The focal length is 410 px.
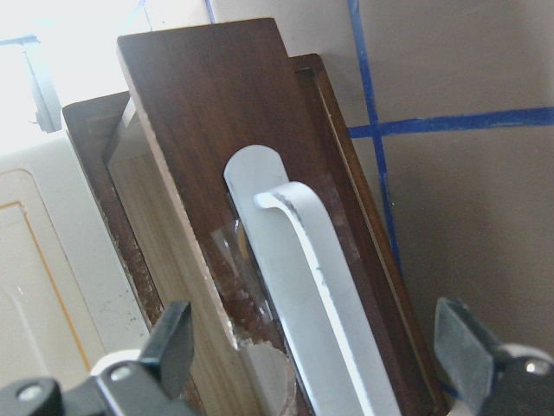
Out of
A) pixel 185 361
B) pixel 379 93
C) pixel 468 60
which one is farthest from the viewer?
pixel 379 93

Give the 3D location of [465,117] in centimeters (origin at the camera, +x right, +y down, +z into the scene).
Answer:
(11.4, -5.6, 25.4)

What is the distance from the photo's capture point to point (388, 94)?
0.298 m

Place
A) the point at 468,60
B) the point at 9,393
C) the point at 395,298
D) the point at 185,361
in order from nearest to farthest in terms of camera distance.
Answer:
the point at 9,393 → the point at 185,361 → the point at 468,60 → the point at 395,298

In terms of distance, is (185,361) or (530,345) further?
(530,345)

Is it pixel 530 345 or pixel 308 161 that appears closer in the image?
pixel 308 161

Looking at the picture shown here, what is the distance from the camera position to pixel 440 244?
1.013 ft

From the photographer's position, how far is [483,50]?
22.9 centimetres

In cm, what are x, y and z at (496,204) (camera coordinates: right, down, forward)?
(13.5, -0.1, 25.8)

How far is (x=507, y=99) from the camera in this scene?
0.748 feet

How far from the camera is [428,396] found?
0.345 meters

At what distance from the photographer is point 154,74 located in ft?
0.552

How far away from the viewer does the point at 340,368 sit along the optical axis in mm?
185

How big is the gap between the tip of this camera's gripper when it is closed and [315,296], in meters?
0.025

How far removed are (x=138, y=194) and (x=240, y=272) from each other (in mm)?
120

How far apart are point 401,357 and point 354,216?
125 mm

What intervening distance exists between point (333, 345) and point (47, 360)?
171 mm

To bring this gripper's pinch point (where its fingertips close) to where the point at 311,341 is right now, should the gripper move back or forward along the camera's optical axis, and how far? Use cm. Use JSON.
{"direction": "forward", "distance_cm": 2.2}

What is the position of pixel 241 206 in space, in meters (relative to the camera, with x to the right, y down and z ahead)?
(-0.019, 0.000, 0.175)

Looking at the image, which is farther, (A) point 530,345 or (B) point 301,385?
(A) point 530,345

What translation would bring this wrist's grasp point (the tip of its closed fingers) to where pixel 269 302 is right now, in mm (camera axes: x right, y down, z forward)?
(-18, 4, 21)

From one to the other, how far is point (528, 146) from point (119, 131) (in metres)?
0.247

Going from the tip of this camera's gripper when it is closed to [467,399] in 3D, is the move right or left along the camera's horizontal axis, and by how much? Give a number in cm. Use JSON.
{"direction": "right", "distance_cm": 4.2}

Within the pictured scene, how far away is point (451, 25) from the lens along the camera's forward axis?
240 millimetres

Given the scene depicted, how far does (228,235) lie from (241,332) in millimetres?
42

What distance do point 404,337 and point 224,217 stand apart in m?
0.237

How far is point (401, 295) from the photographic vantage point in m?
0.348
